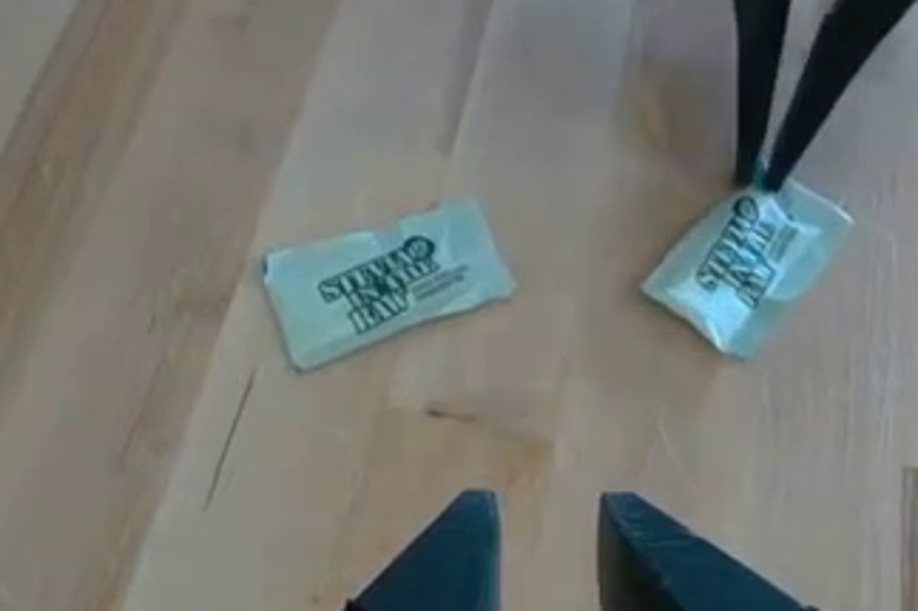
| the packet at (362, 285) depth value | 24.3 centimetres. |
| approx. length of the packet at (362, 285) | 6.1 centimetres. |
